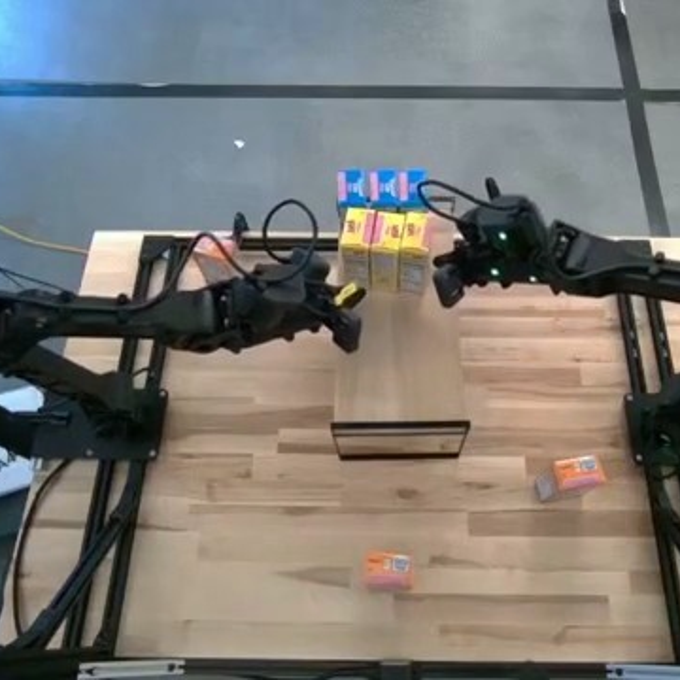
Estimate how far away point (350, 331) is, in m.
0.791
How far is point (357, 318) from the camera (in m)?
0.793
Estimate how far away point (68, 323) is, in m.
0.680
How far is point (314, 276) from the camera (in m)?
0.796
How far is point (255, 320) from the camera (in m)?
0.747
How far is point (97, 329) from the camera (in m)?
0.702
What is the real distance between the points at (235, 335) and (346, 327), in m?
0.143
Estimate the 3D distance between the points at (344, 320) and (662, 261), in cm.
39.8
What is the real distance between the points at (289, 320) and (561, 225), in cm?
38.0
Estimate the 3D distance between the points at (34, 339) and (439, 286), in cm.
50.7
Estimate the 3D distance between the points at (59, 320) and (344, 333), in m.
0.335
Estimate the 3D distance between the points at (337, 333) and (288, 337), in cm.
7.0
